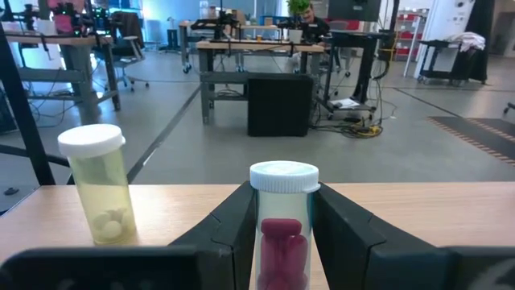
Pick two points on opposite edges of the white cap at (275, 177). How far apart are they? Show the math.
Real size ≈ 2.5 cm
Edges: (250, 177), (318, 177)
Apparent size = 318 − 250 = 68 px
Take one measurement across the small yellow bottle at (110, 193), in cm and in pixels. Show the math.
Real size ≈ 6.4 cm
Edges: (85, 126), (127, 237)
Apparent size = √((127 − 85)² + (237 − 126)²) = 119 px
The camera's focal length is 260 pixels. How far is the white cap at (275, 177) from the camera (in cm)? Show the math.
Distance from the camera = focal length × real size / apparent size = 260 × 2.5 / 68 = 9.6 cm
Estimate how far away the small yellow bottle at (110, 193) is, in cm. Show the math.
Distance from the camera = focal length × real size / apparent size = 260 × 6.4 / 119 = 14.0 cm
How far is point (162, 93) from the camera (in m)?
3.832
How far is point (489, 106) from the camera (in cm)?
390.0
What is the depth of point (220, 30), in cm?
276.4
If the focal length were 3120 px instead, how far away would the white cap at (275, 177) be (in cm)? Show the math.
Distance from the camera = focal length × real size / apparent size = 3120 × 2.5 / 68 = 114.7 cm
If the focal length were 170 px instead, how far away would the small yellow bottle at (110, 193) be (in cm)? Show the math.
Distance from the camera = focal length × real size / apparent size = 170 × 6.4 / 119 = 9.1 cm
